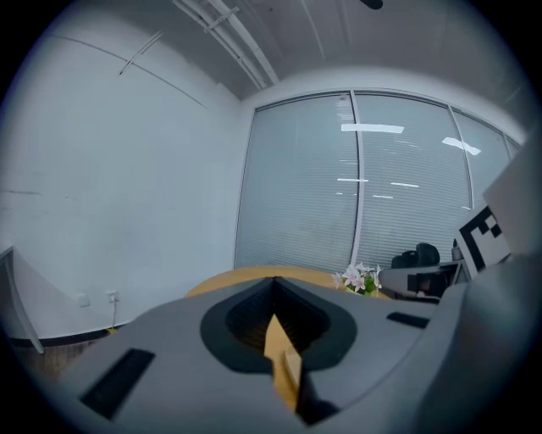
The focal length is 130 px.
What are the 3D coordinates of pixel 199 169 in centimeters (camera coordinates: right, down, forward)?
(-63.0, -40.8, 99.1)

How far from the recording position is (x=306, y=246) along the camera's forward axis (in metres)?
0.945

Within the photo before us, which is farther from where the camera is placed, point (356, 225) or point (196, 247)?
point (196, 247)

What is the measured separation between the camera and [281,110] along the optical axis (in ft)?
3.584

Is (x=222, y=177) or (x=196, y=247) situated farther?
(x=222, y=177)

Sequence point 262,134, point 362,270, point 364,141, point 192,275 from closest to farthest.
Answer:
point 362,270
point 364,141
point 192,275
point 262,134

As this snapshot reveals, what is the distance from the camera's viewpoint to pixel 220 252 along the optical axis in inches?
47.87

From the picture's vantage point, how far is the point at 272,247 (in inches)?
41.80

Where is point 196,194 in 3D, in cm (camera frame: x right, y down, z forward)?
(-64.2, -18.8, 98.3)

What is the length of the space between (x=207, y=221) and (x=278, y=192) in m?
0.687

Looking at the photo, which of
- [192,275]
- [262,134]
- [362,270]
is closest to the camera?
[362,270]

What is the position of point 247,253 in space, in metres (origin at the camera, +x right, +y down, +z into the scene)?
(-0.225, 0.340, 1.157)

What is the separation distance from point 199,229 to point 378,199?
4.689 feet

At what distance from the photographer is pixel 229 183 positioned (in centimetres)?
128.0

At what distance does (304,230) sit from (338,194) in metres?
0.370

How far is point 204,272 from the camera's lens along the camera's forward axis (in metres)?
1.057

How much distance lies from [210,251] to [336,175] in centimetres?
127.2

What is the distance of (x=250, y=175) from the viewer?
119.1 centimetres

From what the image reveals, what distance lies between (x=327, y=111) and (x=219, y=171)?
46.05 inches

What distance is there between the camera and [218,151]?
114.3 centimetres

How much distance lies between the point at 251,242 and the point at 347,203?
0.866 metres

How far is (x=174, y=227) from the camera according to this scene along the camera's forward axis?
2.765ft

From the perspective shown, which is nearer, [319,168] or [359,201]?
[359,201]
